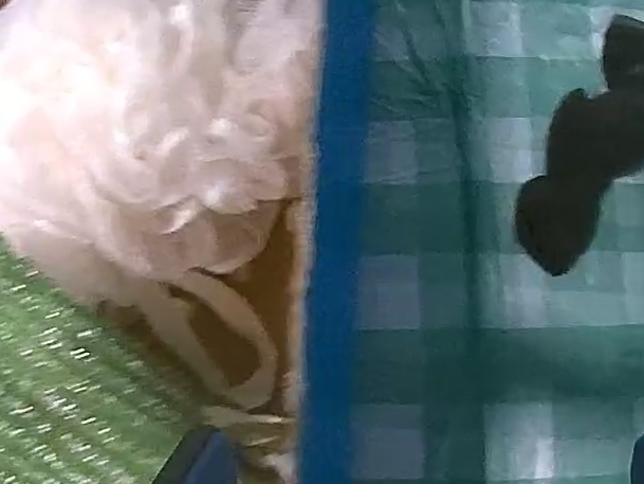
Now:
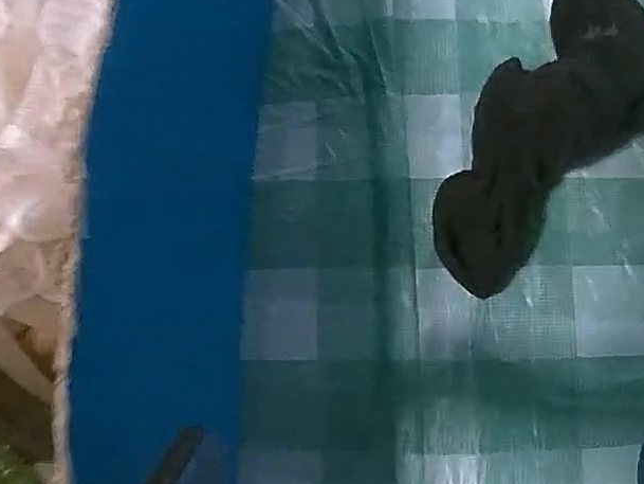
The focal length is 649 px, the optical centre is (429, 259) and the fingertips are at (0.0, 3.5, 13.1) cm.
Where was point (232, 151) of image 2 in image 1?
[349, 159]
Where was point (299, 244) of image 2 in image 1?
[404, 235]
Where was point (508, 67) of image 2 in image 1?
[574, 95]
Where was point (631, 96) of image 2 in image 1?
out of view
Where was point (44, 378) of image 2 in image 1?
[212, 333]
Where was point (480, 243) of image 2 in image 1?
[553, 233]
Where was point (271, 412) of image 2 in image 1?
[379, 373]
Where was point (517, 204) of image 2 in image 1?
[585, 202]
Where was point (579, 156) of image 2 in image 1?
[627, 165]
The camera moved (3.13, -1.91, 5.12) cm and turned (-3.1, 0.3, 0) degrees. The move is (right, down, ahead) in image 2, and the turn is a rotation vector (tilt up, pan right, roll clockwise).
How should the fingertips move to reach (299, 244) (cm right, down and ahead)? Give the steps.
Same point in image 1: (404, 235)
Lens distortion: small
Corrected for the turn = (404, 235) rotated by (3.1, -0.3, 0) degrees = (401, 200)
Parallax in x = 401 − 299 = 102 px
Pixels from centre = 401 − 429 = -28 px
Depth = (focal length × move right − pixels from centre × move ahead) ÷ parallax = (649 × 3.13 − (-28) × 5.12) ÷ 102 = (2031.37 − (-143.36)) ÷ 102 = 2174.73 ÷ 102 = 21.3 cm
Right of the camera = (x − centre x) × depth ÷ focal length = (299 − 429) × 21.3 ÷ 649 = -4.3 cm
Down from the camera = (y − centre y) × depth ÷ focal length = (244 − 259) × 21.3 ÷ 649 = -0.5 cm
Offset = (right, down, depth) − fingertips = (-4.3, -0.5, 21.3) − (0.0, 3.5, 13.1) = (-4.3, -4.0, 8.2) cm
Between the fingers? no
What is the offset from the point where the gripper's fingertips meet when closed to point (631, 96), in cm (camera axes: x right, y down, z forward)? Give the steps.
Same point in image 1: out of view, so can't triangulate
Depth ≈ 18.6 cm
Right of the camera ≈ 6.1 cm
Down from the camera ≈ -4.9 cm
Offset = (right, down, depth) − fingertips = (6.1, -4.9, 18.6) − (0.0, 3.5, 13.1) = (6.1, -8.4, 5.5) cm
Between the fingers? no
